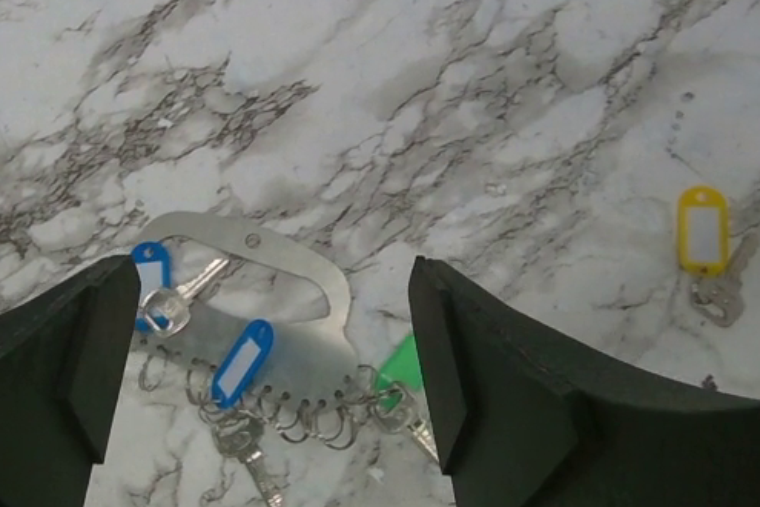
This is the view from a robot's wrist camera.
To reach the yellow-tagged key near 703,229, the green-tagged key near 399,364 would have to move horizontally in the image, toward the right.
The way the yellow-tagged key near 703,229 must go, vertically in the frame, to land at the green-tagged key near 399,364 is down.
